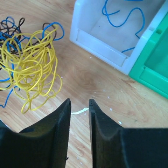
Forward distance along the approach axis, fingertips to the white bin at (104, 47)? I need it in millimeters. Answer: About 116 millimeters
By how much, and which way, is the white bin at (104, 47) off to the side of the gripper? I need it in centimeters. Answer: Right by 3.3 centimeters
